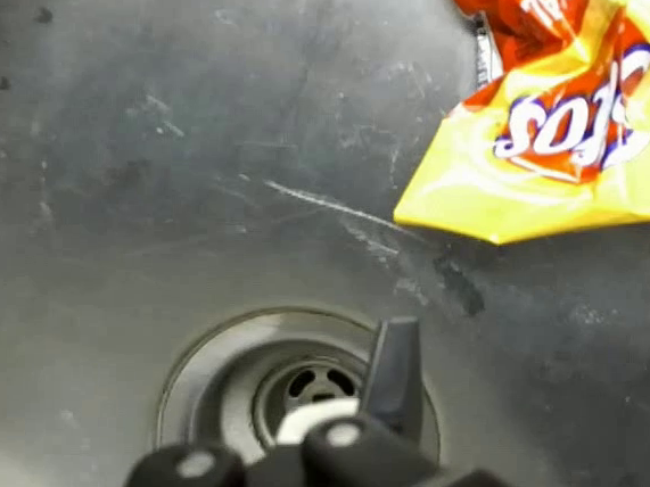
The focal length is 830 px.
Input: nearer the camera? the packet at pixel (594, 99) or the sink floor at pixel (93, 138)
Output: The packet
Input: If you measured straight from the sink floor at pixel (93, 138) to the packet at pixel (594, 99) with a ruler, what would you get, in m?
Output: 0.186 m
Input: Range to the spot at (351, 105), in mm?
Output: 311 mm
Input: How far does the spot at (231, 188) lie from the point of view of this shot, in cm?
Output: 32.6 cm
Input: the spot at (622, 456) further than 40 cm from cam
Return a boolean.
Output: False
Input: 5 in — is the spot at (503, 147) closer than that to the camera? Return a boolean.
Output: False
